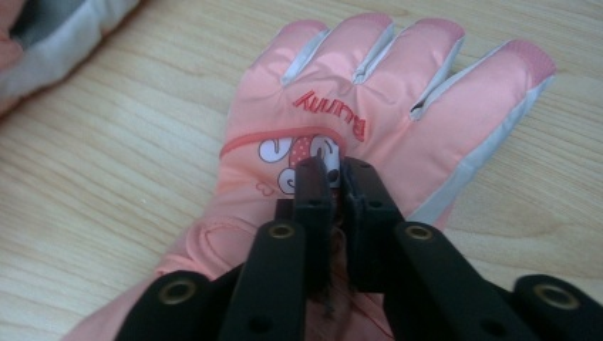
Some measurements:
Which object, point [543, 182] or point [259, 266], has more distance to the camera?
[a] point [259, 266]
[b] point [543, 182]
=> b
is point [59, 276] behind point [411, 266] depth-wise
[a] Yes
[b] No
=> a
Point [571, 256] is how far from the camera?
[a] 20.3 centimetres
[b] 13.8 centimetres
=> b
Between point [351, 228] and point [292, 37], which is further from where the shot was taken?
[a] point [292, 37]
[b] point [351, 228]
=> a
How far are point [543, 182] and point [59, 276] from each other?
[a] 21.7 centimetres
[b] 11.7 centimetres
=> a
